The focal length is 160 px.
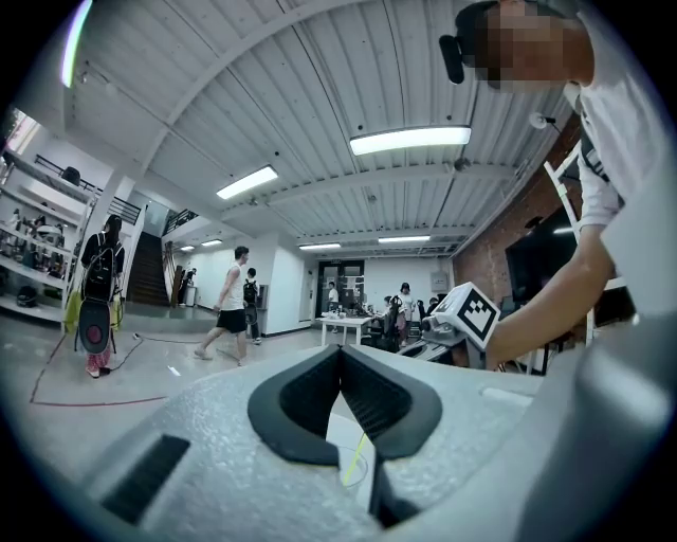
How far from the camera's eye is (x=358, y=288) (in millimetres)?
4418

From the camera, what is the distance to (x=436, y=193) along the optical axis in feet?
8.11

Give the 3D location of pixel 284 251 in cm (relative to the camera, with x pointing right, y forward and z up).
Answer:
(-150.4, 419.4, 50.7)

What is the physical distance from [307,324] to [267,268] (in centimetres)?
217.8

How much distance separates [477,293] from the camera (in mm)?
184

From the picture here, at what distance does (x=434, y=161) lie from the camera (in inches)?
71.83

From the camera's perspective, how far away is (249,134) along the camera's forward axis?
60.60 inches

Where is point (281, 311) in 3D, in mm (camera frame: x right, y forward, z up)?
(-1544, 4084, -1125)

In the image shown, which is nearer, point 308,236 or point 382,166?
point 382,166

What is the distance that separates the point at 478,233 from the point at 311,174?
3.67 m

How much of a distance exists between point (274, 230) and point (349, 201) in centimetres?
228.7

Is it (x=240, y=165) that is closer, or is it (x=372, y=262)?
(x=240, y=165)

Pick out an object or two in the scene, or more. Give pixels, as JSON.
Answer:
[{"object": "cup", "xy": [358, 472]}]

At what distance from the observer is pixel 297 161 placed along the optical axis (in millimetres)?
2054

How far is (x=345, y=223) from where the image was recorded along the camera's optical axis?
12.573ft

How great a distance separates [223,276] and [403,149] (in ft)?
18.43

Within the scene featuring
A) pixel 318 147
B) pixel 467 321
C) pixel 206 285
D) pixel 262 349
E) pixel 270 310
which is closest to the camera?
pixel 467 321

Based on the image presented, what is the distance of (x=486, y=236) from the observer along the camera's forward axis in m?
2.68
